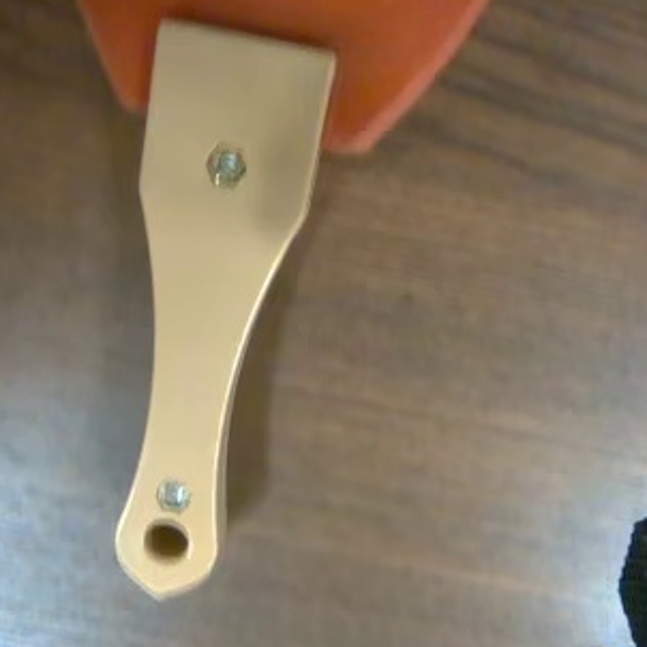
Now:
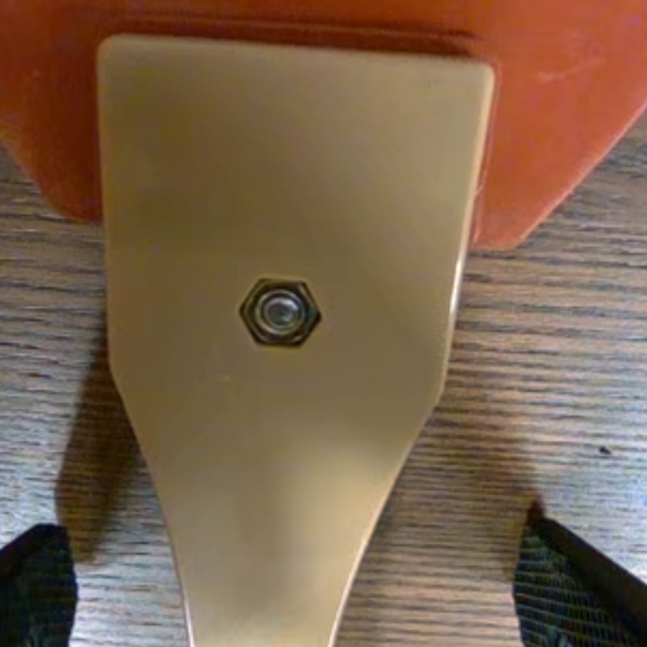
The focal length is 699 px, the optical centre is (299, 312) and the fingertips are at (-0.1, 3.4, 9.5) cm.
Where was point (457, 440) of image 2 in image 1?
[325, 277]
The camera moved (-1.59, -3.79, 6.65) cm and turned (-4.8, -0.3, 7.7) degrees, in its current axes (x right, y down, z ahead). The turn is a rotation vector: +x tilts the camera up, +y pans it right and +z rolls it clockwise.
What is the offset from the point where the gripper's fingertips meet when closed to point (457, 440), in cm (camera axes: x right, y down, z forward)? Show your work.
In image 1: (325, 277)
Lens distortion: small
Without the rotation = (325, 277) rotated by (4.8, 0.3, -7.7) degrees = (320, 215)
Shift in y = 215 - 440 = -225 px
Pixels from centre = 215 - 312 = -97 px
Depth = (focal length * move down - pixels from centre * move ahead) / shift = (699 * (-3.79) - (-97) * 6.65) / (-225) = (-2649.21 - (-645.05)) / (-225) = -2004.16 / (-225) = 8.9 cm
Right of the camera = (x - centre x) * depth / focal length = (457 - 299) * 8.9 / 699 = 2.0 cm
Down from the camera = (y - centre y) * depth / focal length = (440 - 312) * 8.9 / 699 = 1.6 cm
From the fingertips = (right, down, depth) - fingertips = (2.0, 1.6, 8.9) - (-0.1, 3.4, 9.5) = (2.1, -1.8, -0.6) cm
Between the fingers? no
